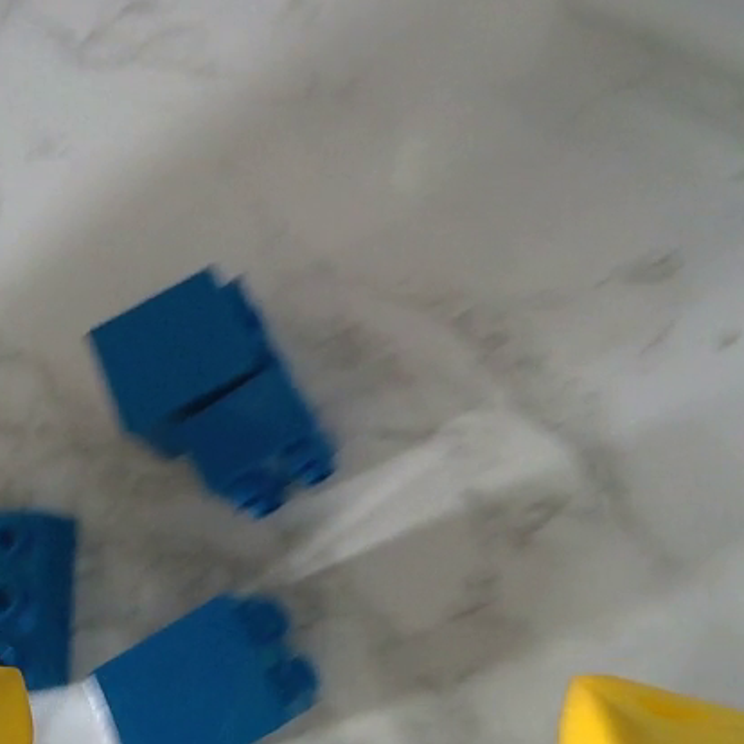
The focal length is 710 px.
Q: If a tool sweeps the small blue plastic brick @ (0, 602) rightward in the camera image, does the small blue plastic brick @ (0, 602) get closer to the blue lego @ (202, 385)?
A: yes
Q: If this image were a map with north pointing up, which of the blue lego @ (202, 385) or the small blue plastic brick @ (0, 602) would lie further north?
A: the blue lego
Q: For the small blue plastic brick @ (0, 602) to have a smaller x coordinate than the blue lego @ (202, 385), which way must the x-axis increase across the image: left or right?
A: right
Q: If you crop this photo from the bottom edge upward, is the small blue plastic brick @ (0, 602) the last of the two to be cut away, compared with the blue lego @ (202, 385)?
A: no
